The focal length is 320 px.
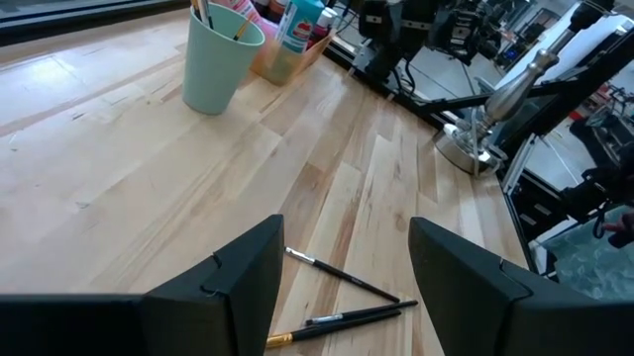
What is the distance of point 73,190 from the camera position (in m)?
0.25

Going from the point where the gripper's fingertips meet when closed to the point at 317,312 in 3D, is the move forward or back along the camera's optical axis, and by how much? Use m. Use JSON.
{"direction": "forward", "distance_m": 0.176}

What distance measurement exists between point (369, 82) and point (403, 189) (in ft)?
1.11

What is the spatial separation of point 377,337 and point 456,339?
24.6 cm

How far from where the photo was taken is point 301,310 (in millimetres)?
280

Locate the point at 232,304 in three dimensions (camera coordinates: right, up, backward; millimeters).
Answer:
(-17, -24, -61)

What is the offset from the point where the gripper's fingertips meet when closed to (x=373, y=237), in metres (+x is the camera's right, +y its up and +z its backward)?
(0.057, -0.051, -0.284)

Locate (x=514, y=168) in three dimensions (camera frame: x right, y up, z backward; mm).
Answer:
(455, 28, -742)

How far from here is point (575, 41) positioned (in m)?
0.62

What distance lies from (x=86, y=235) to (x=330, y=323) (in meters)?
0.21

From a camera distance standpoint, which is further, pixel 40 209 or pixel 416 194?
pixel 416 194

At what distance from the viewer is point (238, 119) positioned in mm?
423

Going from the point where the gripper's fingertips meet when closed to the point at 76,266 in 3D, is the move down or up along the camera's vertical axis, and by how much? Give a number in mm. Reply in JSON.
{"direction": "down", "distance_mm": 40}

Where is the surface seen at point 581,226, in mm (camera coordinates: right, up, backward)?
(720, -128, -873)

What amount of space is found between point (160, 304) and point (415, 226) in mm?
80

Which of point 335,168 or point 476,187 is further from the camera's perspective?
point 476,187

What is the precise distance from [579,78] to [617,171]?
0.27 metres

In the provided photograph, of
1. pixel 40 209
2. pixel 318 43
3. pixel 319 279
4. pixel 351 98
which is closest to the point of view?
pixel 40 209

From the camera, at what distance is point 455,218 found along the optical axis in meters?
0.53

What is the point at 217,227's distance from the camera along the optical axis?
0.969 feet

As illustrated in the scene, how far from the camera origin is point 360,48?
2.575 ft

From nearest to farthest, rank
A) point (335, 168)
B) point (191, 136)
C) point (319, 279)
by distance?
1. point (319, 279)
2. point (191, 136)
3. point (335, 168)

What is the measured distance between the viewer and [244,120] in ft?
1.40

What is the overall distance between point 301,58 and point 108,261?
40.0 cm

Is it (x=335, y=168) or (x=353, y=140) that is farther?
(x=353, y=140)

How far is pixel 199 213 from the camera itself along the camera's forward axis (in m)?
0.30

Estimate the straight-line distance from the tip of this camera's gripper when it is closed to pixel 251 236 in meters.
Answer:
0.04
